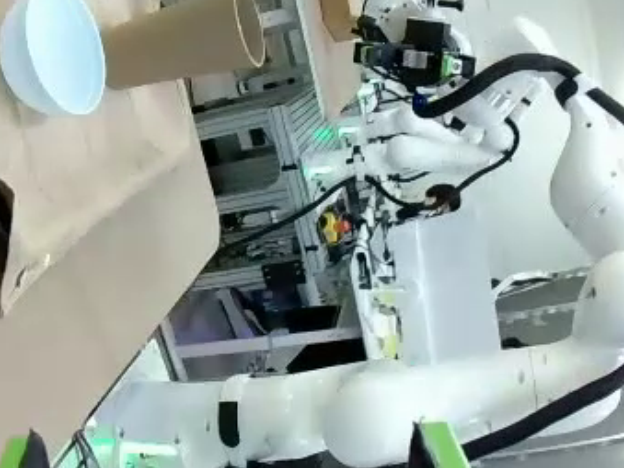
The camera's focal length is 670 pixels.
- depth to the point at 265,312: 3.01 metres.
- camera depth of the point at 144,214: 0.73 metres.
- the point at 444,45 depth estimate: 0.83 metres.
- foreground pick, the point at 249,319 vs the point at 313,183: The point at 313,183.
